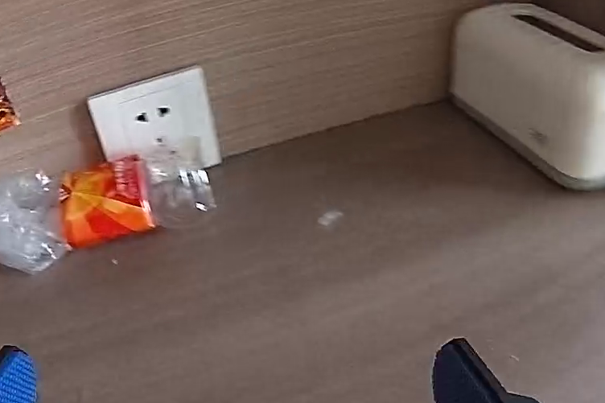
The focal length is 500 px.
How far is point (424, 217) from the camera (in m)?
0.311
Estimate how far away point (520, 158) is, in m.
0.340
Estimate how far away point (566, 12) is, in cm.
33.9
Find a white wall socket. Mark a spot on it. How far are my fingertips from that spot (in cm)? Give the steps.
Where the fingertips would meet: pixel (238, 352), depth: about 12.9 cm
White wall socket: pixel (166, 108), depth: about 36.0 cm
Forward = object depth - fingertip depth = 36.0 - 12.9 = 23.1 cm
Right of the fingertips: about -5.2 cm
Down from the fingertips: about -11.6 cm
Distance = sqrt(forward^2 + right^2 + down^2) = sqrt(23.1^2 + (-5.2)^2 + (-11.6)^2) = 26.4 cm
